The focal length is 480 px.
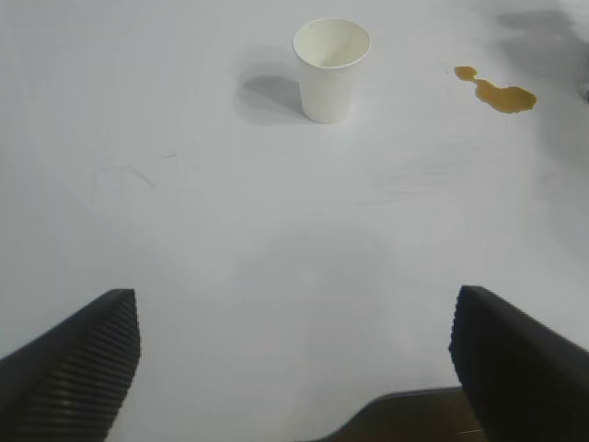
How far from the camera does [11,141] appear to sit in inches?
19.05

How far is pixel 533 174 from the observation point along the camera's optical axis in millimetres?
458

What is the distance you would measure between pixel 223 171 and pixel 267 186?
4.7cm

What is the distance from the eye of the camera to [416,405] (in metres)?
0.334

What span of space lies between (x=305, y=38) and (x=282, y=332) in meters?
0.279

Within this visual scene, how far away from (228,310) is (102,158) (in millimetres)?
210

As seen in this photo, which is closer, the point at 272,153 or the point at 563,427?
the point at 563,427

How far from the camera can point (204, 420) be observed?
33.8 centimetres

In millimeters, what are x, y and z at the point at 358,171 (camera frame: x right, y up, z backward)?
(57, 35, -462)

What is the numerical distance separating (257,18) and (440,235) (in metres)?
0.362

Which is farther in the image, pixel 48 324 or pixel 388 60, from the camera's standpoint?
pixel 388 60

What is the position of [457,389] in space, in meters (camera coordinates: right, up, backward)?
(0.113, -0.130, -0.343)

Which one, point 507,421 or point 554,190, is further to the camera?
point 554,190

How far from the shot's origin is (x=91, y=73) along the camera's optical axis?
0.541m

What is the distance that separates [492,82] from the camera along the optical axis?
1.742ft

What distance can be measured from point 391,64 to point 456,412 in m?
0.376

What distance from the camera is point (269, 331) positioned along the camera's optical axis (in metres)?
0.373

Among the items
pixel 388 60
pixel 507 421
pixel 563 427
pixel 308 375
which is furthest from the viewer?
pixel 388 60

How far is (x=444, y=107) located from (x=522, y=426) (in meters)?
0.457

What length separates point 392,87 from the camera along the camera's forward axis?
1.732ft

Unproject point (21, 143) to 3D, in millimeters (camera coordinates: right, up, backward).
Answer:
(-281, 65, -482)

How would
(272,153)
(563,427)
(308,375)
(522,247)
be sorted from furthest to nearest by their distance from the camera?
(272,153) > (522,247) > (308,375) > (563,427)

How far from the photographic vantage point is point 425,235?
420 millimetres
